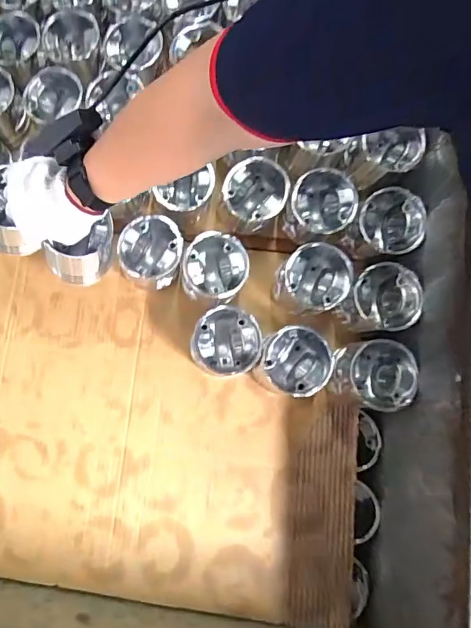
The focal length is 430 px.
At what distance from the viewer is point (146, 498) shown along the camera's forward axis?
0.621m

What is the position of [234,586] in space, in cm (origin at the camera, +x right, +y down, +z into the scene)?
(-1.3, 37.9, 61.5)

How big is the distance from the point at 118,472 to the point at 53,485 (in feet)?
0.321

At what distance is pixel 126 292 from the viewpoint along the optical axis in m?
0.659

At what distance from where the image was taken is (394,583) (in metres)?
0.629

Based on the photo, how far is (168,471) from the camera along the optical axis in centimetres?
63.6

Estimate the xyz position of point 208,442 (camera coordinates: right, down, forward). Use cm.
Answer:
(-5.3, 19.5, 65.7)

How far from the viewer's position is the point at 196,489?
64.0 cm

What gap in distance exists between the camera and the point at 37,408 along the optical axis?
2.013 feet

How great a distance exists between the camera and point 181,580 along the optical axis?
0.601m

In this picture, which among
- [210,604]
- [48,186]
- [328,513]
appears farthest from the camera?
[328,513]

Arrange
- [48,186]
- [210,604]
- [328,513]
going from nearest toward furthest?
1. [48,186]
2. [210,604]
3. [328,513]

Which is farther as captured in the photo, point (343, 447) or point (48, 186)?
point (343, 447)

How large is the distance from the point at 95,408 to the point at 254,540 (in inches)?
11.70

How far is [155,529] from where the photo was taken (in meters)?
0.612

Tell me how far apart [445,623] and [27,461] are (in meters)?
0.549

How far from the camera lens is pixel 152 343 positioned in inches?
26.15

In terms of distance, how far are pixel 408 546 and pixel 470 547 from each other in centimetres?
12.5

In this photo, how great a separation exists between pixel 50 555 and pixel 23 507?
0.250 feet

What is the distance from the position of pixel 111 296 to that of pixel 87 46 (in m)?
0.410

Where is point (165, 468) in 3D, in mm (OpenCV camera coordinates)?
(-115, 232, 636)

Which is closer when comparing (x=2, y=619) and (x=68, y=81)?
(x=2, y=619)

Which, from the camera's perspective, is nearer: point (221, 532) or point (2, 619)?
point (2, 619)
